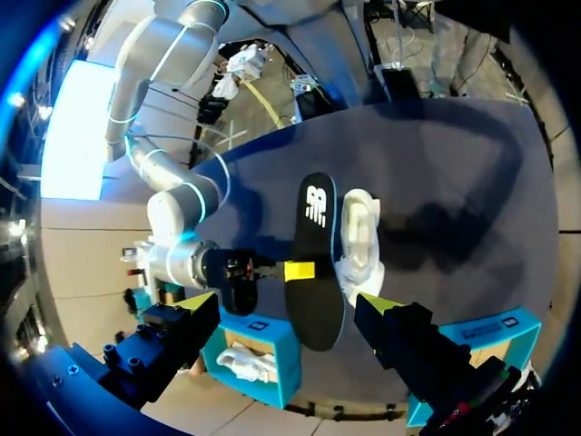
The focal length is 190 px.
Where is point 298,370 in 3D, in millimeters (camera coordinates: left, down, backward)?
(-32, 507, -518)

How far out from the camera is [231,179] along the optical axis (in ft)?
2.35

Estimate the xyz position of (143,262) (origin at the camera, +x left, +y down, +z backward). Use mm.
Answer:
(1312, 357, -1350)

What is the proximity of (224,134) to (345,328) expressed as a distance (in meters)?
2.04

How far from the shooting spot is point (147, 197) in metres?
1.62

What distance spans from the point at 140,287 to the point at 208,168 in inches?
60.33

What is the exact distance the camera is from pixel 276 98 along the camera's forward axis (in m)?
1.59

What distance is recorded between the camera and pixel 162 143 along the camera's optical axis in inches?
67.39

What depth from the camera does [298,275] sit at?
249mm

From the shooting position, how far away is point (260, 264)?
0.28 meters

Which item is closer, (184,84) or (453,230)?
(184,84)

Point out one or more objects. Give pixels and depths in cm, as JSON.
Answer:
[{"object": "white shoe", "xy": [359, 238], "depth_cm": 40.0}, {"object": "black insole", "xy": [315, 309], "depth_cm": 24.7}]

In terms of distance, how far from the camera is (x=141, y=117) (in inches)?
54.12

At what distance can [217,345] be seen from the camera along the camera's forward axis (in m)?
0.66

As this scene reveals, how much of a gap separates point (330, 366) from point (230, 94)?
2.56 m

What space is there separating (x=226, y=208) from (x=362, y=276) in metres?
0.56

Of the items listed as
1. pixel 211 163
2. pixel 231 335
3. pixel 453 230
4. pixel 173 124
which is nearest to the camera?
pixel 453 230
